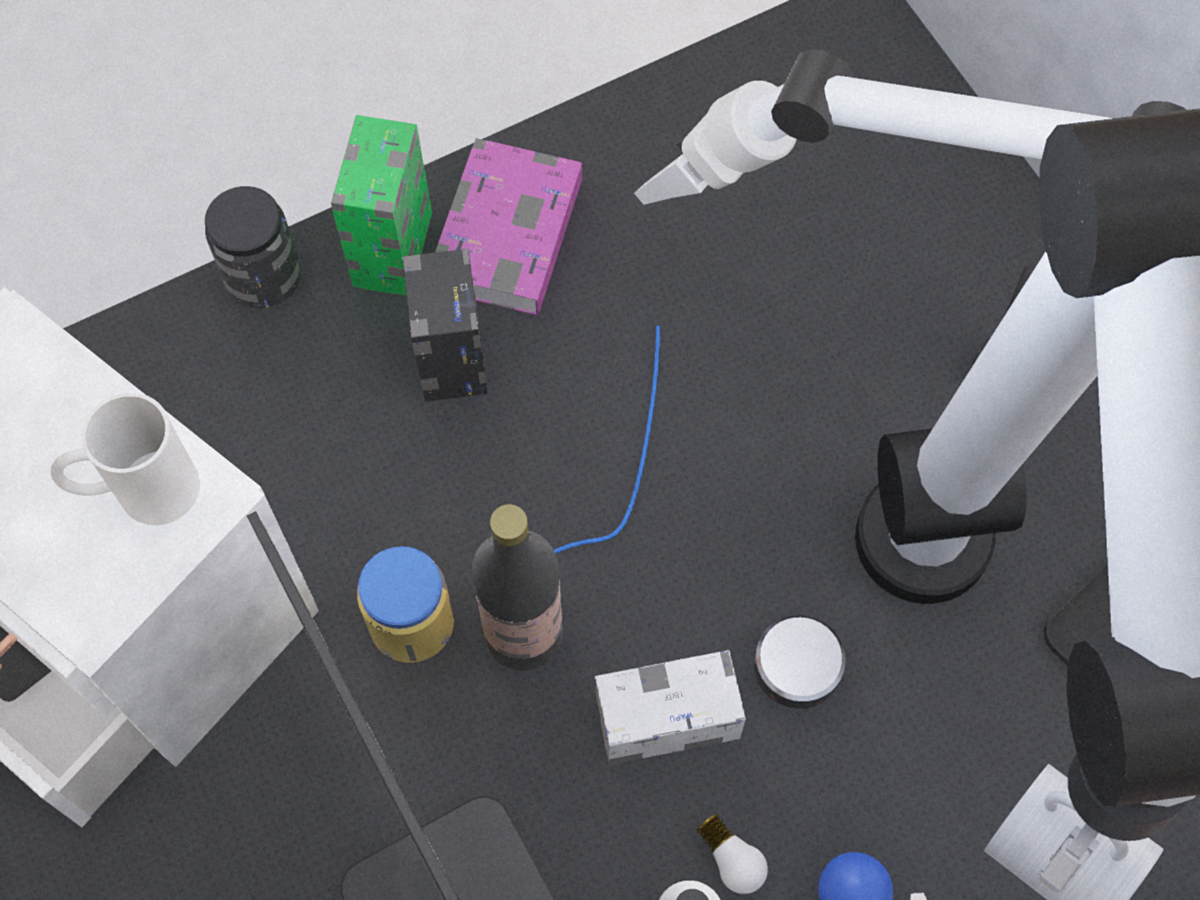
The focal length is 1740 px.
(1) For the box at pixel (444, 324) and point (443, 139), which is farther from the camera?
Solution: It would be point (443, 139).
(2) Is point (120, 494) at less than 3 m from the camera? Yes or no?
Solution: Yes.
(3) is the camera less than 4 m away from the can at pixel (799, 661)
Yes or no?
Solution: Yes.
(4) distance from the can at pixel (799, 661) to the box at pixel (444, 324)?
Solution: Roughly 0.47 m in a straight line.
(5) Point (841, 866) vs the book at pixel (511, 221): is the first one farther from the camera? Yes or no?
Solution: No.
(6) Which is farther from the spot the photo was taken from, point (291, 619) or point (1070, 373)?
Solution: Point (291, 619) is further away.
